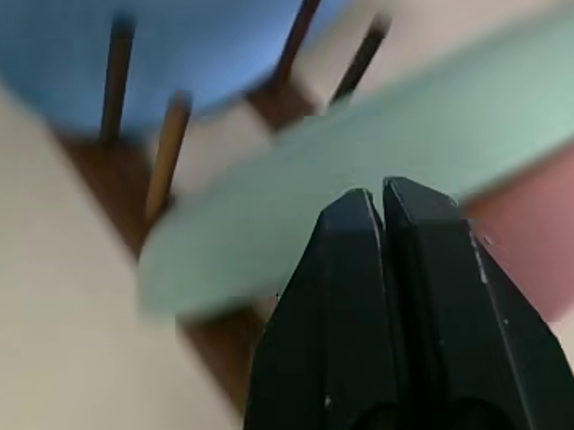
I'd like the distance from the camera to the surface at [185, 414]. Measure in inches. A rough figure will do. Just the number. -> 10
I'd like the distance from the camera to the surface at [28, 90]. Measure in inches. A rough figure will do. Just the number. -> 9
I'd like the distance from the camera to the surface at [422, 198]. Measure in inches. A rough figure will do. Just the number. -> 3
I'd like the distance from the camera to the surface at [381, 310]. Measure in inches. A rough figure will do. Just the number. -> 3
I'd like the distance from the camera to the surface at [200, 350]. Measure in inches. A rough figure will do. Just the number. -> 10
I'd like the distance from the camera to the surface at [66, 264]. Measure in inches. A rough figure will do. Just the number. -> 11
